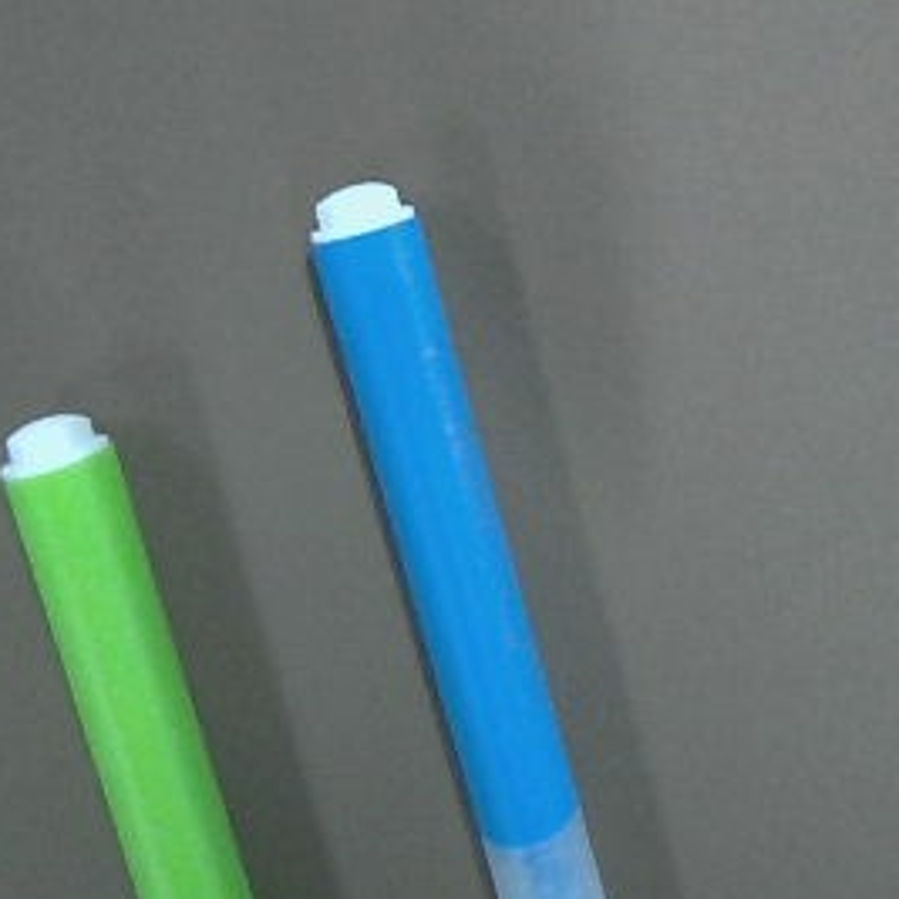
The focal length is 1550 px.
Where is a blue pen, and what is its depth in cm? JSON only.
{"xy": [375, 274], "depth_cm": 21.8}
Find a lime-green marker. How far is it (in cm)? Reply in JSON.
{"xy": [69, 493], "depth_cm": 21.7}
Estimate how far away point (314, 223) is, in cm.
23.1
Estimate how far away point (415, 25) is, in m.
0.230
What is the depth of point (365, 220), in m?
0.219
